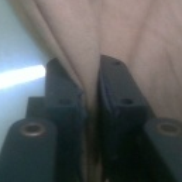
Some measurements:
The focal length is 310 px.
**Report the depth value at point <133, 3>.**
Roughly 10.6 centimeters

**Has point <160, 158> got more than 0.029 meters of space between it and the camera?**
Yes

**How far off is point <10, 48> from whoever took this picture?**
Roughly 11.8 centimeters

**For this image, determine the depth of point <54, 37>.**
Roughly 9.4 centimeters

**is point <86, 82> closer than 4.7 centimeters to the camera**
No

